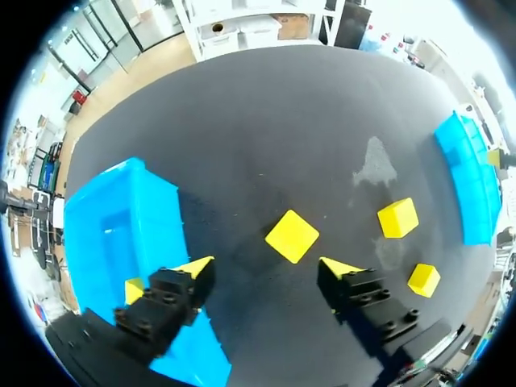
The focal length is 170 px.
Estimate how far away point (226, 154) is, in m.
0.17
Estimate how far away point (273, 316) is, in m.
0.14
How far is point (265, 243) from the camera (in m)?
0.15
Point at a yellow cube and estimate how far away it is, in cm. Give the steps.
Location: (292, 235)
Opposite edges: (279, 252), (305, 221)
Apparent size = √((305 − 279)² + (252 − 221)²) = 40 px
Actual size ≈ 3.0 cm
Distance = focal length × actual size ÷ apparent size = 170 × 3.0 ÷ 40 = 12.8 cm
